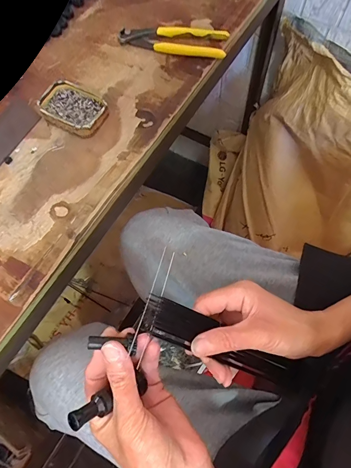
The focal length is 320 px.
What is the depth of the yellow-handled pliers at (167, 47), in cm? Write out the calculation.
Edges: (120, 30), (227, 39)
Physical size across the line of sight ~ 16.3 cm
Size in the image = sqrt((227 - 120)**2 + (39 - 30)**2) = 107 px
Depth = focal length * physical size / size in the image = 320 * 16.3 / 107 = 48.7 cm
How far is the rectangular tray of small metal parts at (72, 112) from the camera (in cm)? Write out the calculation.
Edges: (44, 92), (102, 123)
Physical size across the line of sight ~ 9.2 cm
Size in the image = sqrt((102 - 44)**2 + (123 - 92)**2) = 66 px
Depth = focal length * physical size / size in the image = 320 * 9.2 / 66 = 44.6 cm
